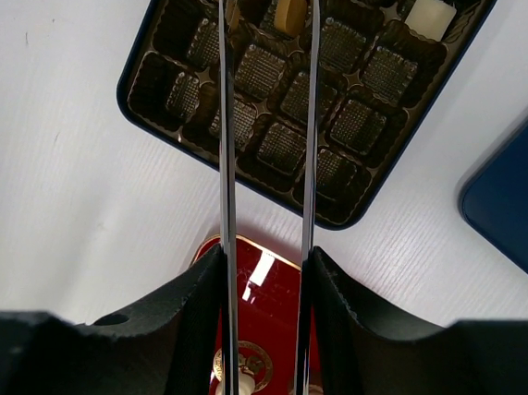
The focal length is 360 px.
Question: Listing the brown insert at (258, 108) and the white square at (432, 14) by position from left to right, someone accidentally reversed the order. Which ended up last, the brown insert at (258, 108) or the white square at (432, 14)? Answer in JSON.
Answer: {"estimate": "the brown insert"}

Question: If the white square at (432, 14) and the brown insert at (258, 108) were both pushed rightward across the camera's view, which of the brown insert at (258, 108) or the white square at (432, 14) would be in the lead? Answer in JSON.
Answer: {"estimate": "the white square"}

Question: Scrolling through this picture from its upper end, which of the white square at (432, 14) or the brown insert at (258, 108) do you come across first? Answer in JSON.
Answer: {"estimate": "the white square"}

